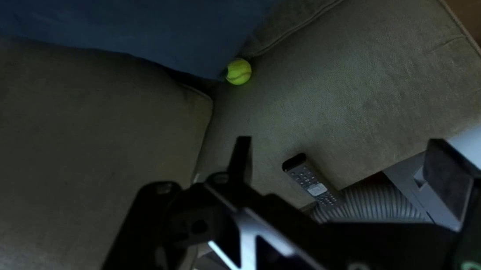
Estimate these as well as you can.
Query: Does the remote measure less than 0.02 m in width?
A: Yes
B: No
Result: B
Query: Which horizontal direction in the frame leads the yellow-green tennis ball to the remote?
A: right
B: left
Result: A
Query: Which vertical direction in the frame gets the yellow-green tennis ball over to the remote?
A: up
B: down
Result: B
